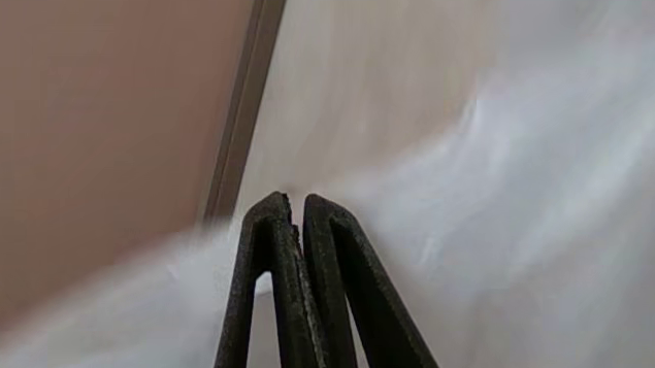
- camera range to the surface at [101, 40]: 63.6 centimetres
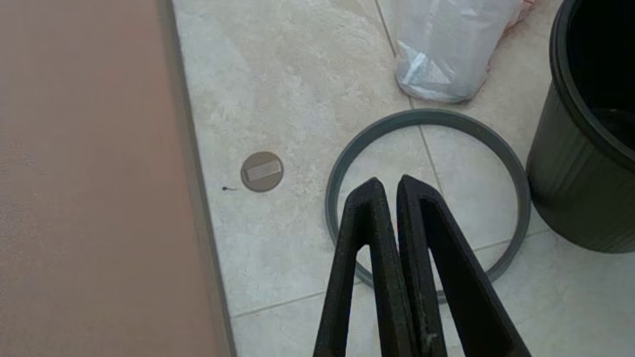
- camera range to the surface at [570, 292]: 70.2 centimetres
